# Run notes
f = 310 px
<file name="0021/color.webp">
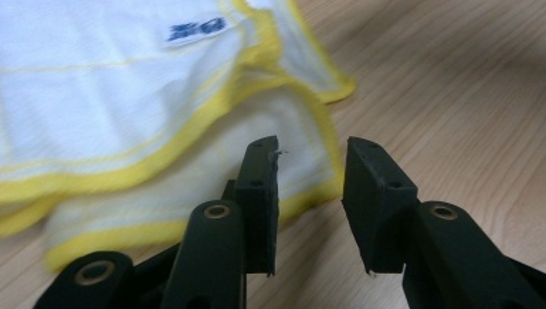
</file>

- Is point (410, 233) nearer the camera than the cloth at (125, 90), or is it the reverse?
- Point (410, 233).
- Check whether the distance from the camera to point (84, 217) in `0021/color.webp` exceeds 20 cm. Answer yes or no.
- no
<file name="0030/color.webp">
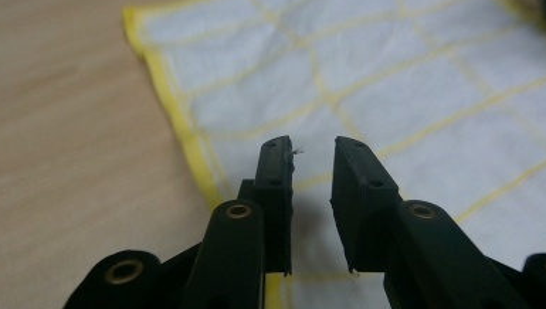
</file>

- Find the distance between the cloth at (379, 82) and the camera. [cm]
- Around 19.4 cm.
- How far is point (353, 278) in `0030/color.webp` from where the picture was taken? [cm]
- It's about 13.4 cm away.
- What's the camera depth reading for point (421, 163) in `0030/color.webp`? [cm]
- 16.4 cm from the camera.
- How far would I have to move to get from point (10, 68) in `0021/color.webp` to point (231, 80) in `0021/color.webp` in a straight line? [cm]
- ~7.2 cm
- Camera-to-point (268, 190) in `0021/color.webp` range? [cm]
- It's about 7.3 cm away.
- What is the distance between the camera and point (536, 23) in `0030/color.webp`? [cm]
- Approximately 23.1 cm.
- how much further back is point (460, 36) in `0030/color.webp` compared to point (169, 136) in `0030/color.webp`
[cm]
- The gap is 5.1 cm.
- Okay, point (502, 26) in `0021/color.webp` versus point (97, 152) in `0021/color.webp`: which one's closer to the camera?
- Point (97, 152) in `0021/color.webp` is closer to the camera.
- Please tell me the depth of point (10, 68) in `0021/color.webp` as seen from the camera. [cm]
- Roughly 10.1 cm from the viewpoint.
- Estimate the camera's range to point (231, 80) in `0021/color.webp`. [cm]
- Its depth is about 9.2 cm.
